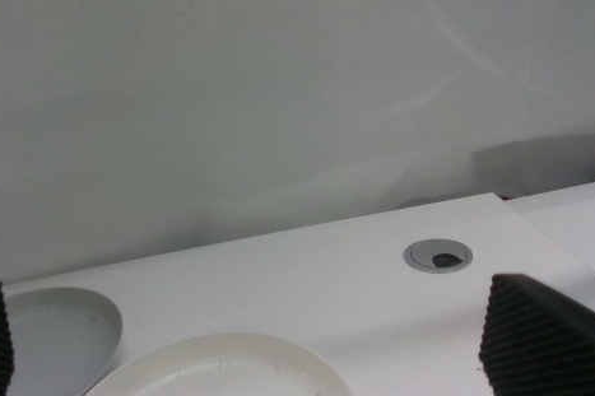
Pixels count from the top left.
How far in front of the tool tip does the grey-blue bowl located at 55,321 sit along the tool axis, ignoring sideways offset, in mm?
Answer: ~333 millimeters
To center the gripper on the grey-blue bowl located at 55,321, go left or right?
Answer: left
The cream white bowl located at 215,372, left of the hand or right of it?
Answer: left
In the gripper's own frame, where vertically is the cream white bowl located at 215,372 compared with the gripper's line of pointing, in mm?
Answer: down: 208 millimeters
